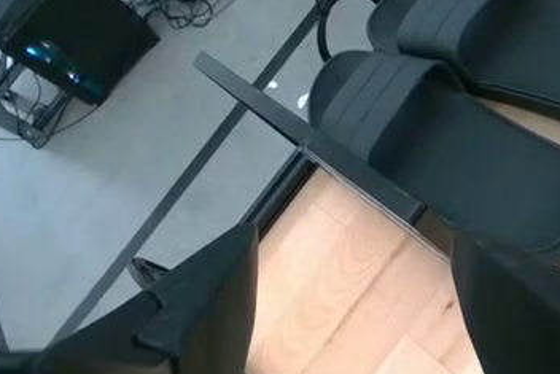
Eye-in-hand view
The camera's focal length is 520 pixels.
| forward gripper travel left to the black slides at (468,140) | 0.226 metres |
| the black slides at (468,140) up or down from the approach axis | down |
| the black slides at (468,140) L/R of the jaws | right |
